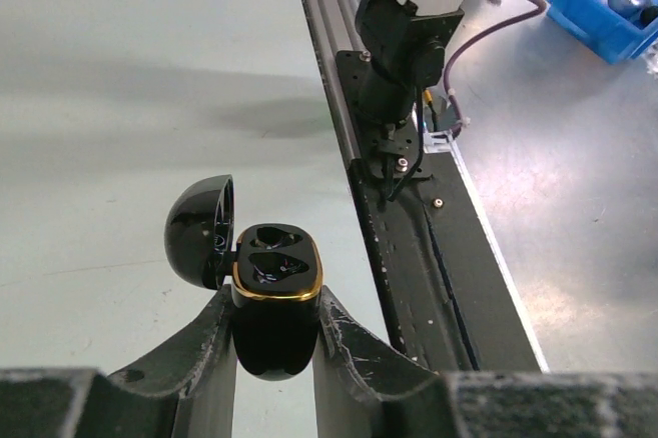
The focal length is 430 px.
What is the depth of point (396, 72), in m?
0.396
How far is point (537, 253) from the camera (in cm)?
43.3
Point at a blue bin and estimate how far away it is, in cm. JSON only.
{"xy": [621, 24], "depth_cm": 58.7}
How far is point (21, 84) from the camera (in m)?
0.447
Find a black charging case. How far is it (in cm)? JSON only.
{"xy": [276, 301], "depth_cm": 9.9}
